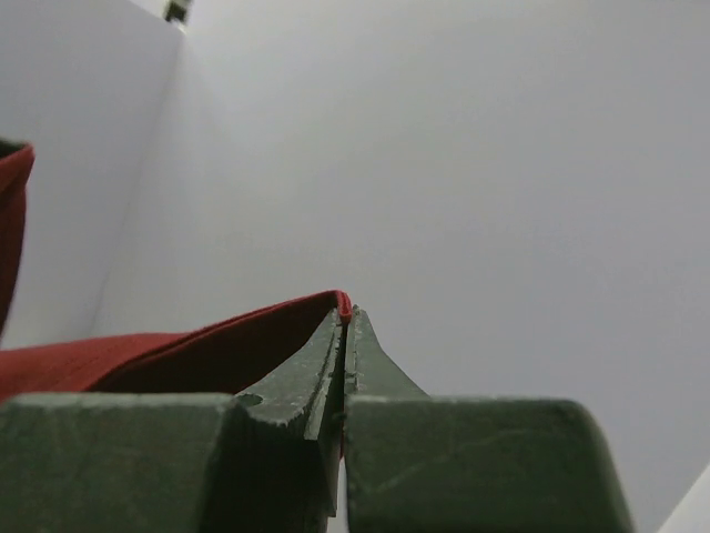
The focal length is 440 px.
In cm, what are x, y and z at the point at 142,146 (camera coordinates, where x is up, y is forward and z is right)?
(27.1, 99.3, -50.7)

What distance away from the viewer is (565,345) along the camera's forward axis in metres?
0.55

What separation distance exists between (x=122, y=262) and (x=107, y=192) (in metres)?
0.17

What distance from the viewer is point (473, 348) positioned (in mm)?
626

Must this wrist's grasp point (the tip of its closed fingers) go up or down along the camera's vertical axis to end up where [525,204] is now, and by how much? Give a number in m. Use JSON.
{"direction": "up", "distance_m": 0.098}

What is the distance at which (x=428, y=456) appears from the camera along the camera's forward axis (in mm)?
31

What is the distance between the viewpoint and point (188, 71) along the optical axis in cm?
94.2

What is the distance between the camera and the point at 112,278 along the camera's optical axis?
42.14 inches

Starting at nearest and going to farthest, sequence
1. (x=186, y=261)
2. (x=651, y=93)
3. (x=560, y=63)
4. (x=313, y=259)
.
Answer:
1. (x=651, y=93)
2. (x=560, y=63)
3. (x=313, y=259)
4. (x=186, y=261)

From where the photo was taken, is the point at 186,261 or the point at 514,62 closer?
the point at 514,62

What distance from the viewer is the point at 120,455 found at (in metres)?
0.03

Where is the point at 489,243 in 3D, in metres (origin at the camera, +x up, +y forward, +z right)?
(0.029, 0.612, 0.177)

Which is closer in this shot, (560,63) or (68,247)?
(560,63)

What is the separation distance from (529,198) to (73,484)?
2.000 ft

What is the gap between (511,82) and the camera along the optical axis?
59.1 cm

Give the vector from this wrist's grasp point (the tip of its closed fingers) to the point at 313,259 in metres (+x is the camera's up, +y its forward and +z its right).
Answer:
(0.027, 0.624, -0.083)

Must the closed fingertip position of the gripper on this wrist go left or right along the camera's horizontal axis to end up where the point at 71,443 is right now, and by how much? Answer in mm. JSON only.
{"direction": "left", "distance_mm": 16}

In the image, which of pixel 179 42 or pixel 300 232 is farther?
pixel 179 42

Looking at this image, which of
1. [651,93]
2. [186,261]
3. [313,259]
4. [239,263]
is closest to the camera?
[651,93]

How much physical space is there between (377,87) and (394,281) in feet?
1.04

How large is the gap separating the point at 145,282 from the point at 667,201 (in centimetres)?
100.7

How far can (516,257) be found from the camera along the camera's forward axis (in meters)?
0.59

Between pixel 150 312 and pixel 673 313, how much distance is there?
99.5 centimetres

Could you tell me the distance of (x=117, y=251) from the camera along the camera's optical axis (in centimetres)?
105.9

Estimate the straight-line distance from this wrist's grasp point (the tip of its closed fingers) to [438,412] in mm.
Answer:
117

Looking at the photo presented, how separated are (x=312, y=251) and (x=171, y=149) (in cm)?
45.7

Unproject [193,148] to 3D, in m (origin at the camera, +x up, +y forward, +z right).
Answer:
(0.249, 0.932, -0.365)
